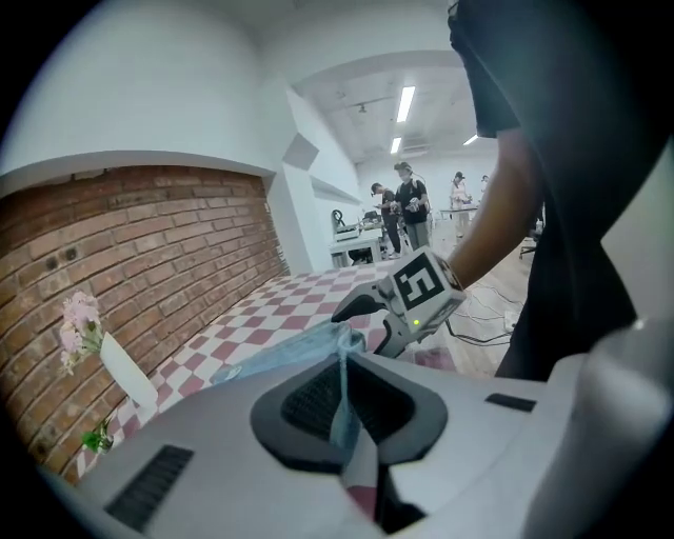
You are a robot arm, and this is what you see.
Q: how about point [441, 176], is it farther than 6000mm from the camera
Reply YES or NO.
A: NO
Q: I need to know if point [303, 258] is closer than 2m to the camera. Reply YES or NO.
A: YES
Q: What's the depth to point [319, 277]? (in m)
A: About 0.773m.
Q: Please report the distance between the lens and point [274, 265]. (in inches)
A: Point [274, 265] sits about 40.8in away.
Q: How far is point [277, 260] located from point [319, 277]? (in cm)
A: Somewhere around 46.8cm.
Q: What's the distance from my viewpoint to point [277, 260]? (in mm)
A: Approximately 1075mm.
